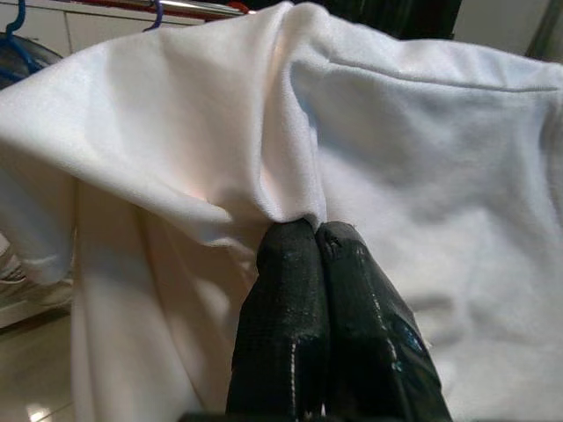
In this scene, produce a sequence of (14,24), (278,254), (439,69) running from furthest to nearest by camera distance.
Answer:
(14,24) > (439,69) > (278,254)

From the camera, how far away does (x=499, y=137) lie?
0.402ft

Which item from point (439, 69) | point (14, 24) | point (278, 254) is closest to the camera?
point (278, 254)

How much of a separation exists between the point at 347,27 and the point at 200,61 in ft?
0.127

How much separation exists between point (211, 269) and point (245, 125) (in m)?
0.042

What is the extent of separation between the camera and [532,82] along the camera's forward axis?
119 millimetres

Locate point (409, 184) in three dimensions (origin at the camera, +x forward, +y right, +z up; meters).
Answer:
(0.115, 0.040, 0.008)

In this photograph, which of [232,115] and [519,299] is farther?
[519,299]

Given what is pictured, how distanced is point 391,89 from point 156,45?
64 mm

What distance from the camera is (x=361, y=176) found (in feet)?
0.355

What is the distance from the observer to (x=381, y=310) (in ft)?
0.204

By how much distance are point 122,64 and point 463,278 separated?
0.414 feet

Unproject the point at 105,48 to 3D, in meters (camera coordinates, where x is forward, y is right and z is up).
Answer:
(0.095, -0.048, 0.043)

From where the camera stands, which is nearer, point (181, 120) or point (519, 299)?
point (181, 120)

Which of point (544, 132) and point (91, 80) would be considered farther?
point (544, 132)

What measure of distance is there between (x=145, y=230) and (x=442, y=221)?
9.8 cm

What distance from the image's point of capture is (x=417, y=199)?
0.117m

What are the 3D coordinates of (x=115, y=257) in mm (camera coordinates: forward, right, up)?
(117, -55, -15)

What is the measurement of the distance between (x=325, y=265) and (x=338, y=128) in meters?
0.042

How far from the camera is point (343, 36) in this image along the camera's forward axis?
9.0 cm

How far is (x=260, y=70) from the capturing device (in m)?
0.087

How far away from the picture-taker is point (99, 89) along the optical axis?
91 mm

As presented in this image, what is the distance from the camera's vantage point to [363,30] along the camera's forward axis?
9.5 cm
